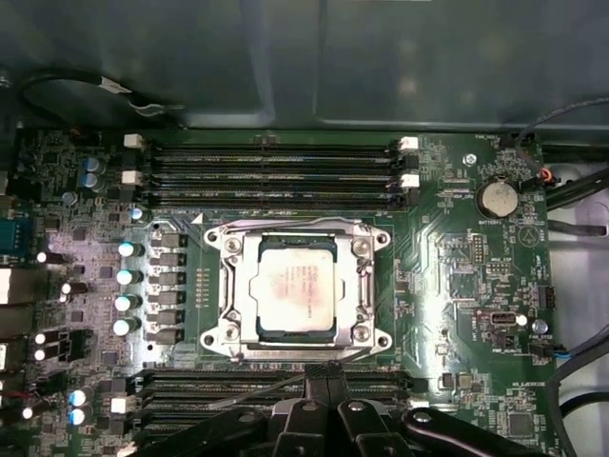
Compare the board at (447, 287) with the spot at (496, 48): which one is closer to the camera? spot at (496, 48)
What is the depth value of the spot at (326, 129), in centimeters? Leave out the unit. 21.8
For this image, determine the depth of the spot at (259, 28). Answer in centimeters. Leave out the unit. 13.4
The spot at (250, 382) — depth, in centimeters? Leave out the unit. 19.9
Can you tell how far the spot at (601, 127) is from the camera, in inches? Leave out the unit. 8.4
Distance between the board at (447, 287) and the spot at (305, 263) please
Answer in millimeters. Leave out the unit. 80
